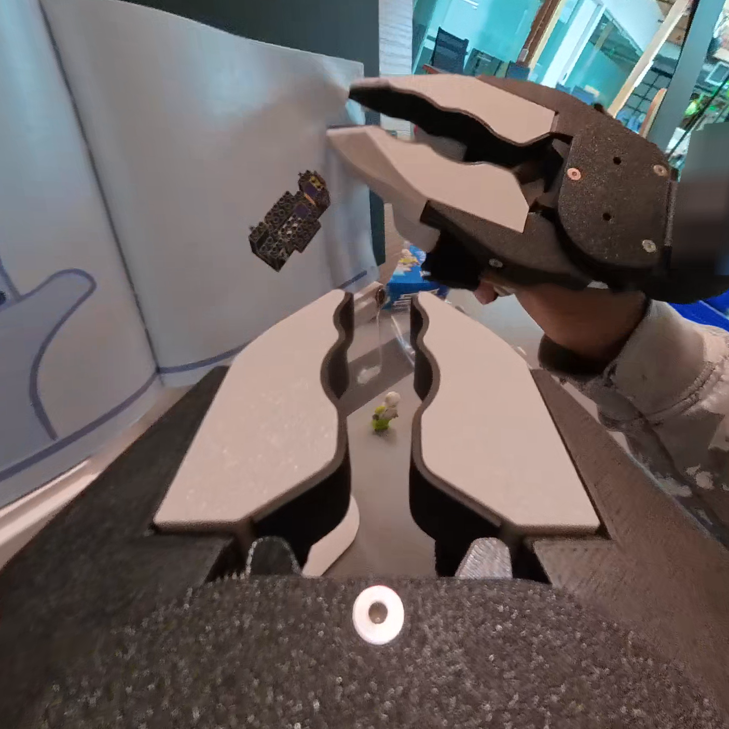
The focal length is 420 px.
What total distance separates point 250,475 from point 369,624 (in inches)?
1.17

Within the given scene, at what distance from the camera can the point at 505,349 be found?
100 mm

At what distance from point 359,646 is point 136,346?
104 mm

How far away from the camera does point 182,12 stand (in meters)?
0.109

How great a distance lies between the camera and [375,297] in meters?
0.216

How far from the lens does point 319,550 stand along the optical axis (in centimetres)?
29.4

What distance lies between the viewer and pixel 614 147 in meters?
0.168

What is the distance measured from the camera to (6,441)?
100mm

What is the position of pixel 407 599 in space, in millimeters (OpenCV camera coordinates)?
(5, 28, 53)

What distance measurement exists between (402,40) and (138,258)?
0.610 feet

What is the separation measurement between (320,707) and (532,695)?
0.022 meters

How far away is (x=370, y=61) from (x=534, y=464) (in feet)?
0.636

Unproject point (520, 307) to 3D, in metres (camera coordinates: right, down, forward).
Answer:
(0.263, -0.099, 0.679)

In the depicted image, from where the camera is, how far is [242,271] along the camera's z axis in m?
0.140

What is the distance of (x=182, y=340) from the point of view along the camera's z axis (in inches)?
5.22

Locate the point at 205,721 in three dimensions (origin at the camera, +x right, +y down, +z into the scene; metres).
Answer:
(-0.015, 0.034, 0.045)

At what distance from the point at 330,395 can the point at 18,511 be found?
77 mm

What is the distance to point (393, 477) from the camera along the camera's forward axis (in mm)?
357
